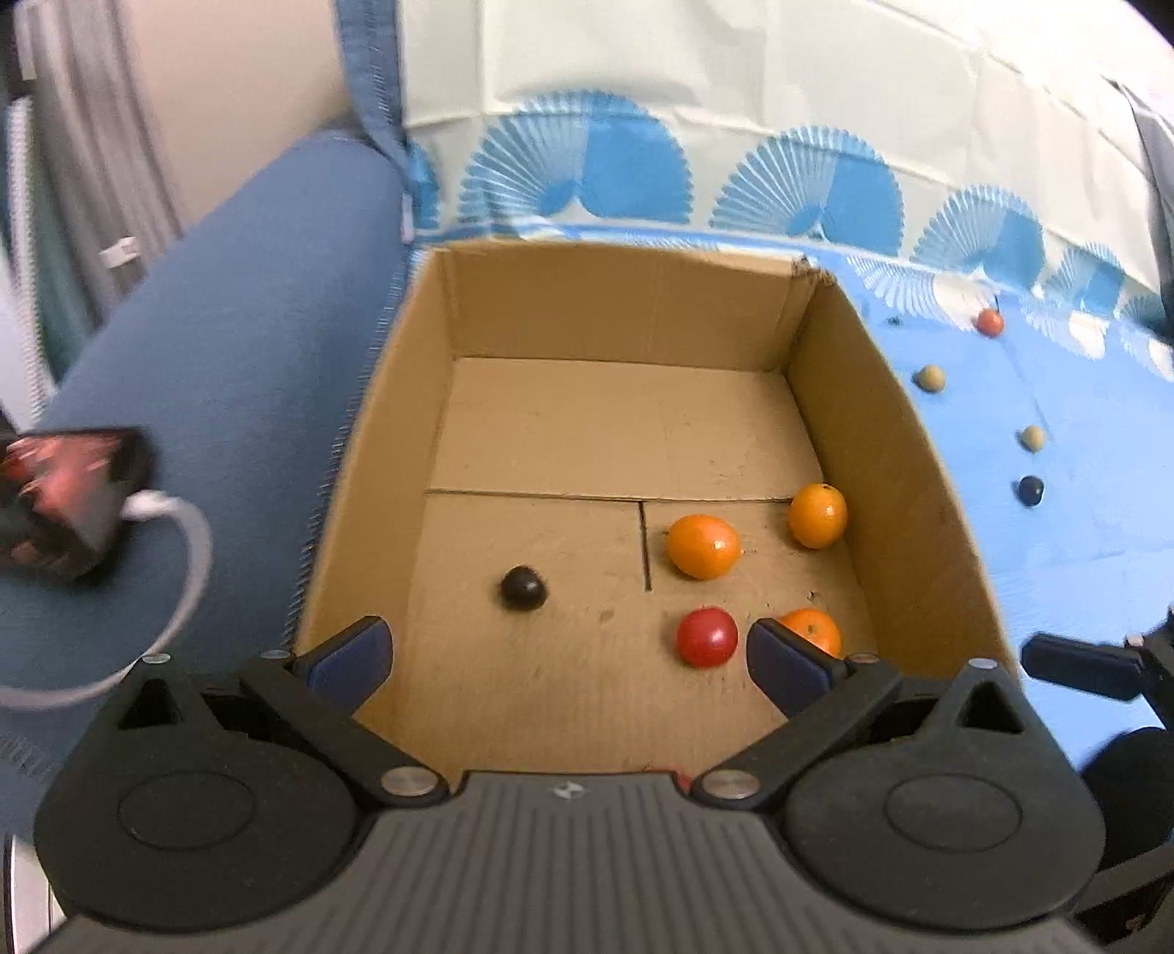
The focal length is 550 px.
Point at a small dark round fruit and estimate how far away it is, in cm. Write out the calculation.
Position in the image: (523, 591)
Opposite edges: (508, 572), (536, 609)
Size in the image = √((536 - 508)² + (609 - 572)²) = 46 px
Actual size ≈ 2.4 cm
Distance = focal length · actual size / size in the image = 550 · 2.4 / 46 = 28.7 cm
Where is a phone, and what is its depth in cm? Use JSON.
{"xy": [108, 461], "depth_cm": 17.0}
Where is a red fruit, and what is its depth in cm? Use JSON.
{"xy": [706, 634], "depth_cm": 25.8}
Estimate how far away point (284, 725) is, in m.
0.068
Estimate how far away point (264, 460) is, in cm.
24.9
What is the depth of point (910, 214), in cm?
54.7
